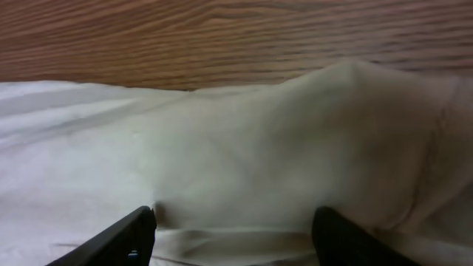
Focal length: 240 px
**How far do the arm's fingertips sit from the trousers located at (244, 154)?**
0.029 meters

